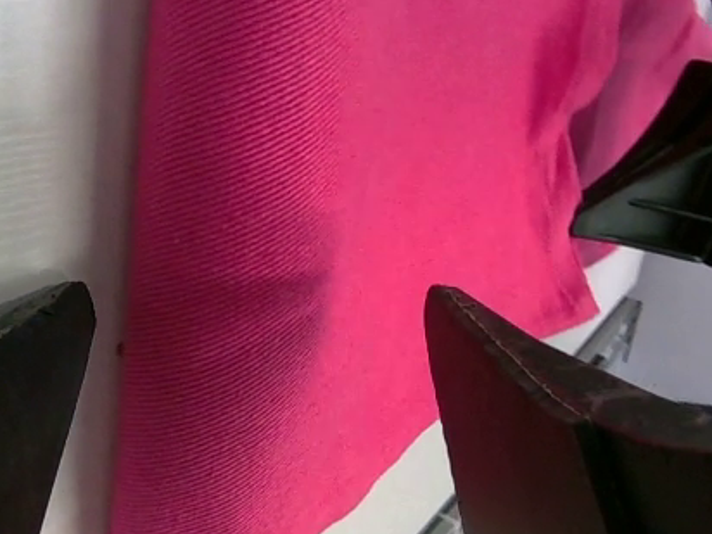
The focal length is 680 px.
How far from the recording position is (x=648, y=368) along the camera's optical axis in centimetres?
101.7

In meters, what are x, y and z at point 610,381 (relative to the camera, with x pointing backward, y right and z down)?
(-0.097, 0.034, 0.015)

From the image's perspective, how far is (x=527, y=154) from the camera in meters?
0.336

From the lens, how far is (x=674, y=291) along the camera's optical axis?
3.165 ft

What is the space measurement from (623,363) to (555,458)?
3.339ft

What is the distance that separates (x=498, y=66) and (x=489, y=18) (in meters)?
0.025

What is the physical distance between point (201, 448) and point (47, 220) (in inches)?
2.44

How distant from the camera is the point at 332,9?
130 mm

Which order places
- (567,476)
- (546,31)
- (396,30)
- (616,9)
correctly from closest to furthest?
(567,476)
(396,30)
(546,31)
(616,9)

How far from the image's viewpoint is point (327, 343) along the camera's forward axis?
18.2 centimetres

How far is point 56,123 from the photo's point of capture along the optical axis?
12.9cm

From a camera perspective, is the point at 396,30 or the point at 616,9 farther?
the point at 616,9

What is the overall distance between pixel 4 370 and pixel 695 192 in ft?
1.207

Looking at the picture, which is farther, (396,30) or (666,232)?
(666,232)

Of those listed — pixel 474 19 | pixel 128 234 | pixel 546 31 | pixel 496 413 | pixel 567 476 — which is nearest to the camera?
pixel 567 476

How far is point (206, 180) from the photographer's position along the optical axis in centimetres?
13.3

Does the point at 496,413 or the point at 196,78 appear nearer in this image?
the point at 496,413

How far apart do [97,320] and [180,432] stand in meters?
0.032

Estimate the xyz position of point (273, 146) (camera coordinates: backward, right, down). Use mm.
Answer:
(-133, -16, -24)

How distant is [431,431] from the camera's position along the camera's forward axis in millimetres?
387

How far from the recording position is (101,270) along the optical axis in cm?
15.1

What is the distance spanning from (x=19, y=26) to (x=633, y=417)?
0.116 m

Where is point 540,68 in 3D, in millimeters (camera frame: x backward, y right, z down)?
(-319, 84, -92)
